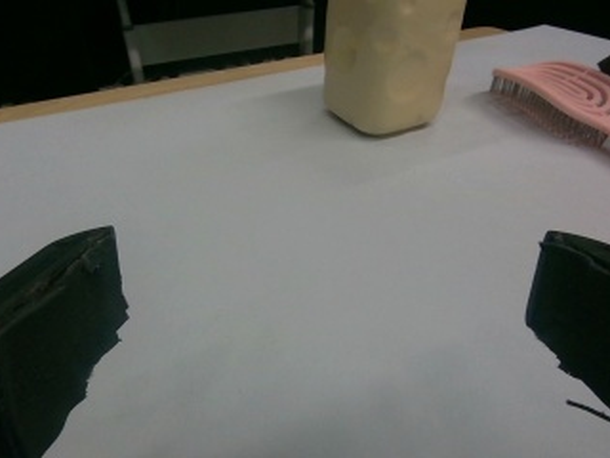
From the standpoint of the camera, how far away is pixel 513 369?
0.181 meters

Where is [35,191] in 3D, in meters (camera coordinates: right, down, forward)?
(-0.186, -0.026, 0.275)

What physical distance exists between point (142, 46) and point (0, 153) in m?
1.467

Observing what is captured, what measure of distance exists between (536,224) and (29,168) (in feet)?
1.156

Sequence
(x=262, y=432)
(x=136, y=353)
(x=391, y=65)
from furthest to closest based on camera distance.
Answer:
(x=391, y=65) > (x=136, y=353) > (x=262, y=432)

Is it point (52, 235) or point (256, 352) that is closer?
point (256, 352)

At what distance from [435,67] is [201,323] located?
0.258 meters

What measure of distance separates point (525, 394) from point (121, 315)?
16.3 centimetres

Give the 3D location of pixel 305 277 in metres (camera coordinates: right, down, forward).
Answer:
(0.000, 0.026, 0.219)

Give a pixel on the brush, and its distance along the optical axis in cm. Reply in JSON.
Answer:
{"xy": [586, 105], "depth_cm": 33.3}

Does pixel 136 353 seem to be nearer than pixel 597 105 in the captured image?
Yes

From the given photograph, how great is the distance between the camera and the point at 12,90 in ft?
4.955

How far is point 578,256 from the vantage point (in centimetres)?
7.8

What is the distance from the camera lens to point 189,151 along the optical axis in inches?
12.63

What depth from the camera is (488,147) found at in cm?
33.6

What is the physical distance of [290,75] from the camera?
0.460 metres

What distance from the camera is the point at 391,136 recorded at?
1.142 feet

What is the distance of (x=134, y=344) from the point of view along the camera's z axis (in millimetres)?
184
